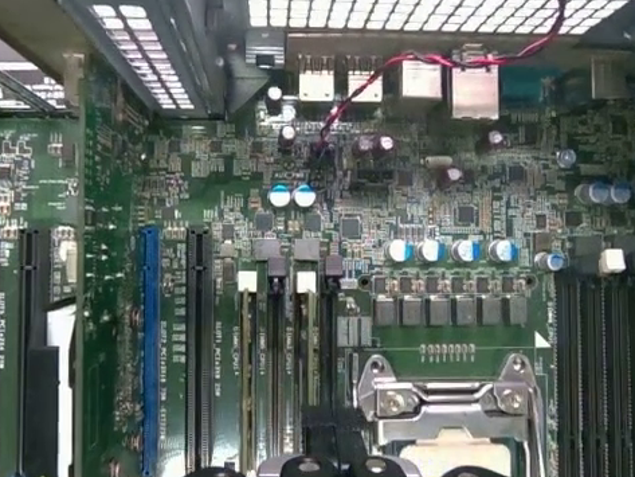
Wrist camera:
1. From the camera's point of view, is the surface at (496, 331) more than 8.7 cm away? (Y/N)
Y
2. how far between the surface at (212, 195) and the surface at (176, 116)
Roughly 3.3 cm
3. Say how far the surface at (496, 331) is from the surface at (317, 382).
Roughly 7.3 cm
4. How far would I have to move to get from the surface at (231, 241) to the surface at (536, 347) in a straight line?
Roughly 12.7 cm
5. How far does the camera sit from the surface at (317, 382)?
Roughly 20.4 cm
6. is the camera less than 30 cm away from the surface at (231, 241)
(Y/N)
Y
7. How far does the camera sit from the surface at (176, 116)?
Roughly 19.8 cm
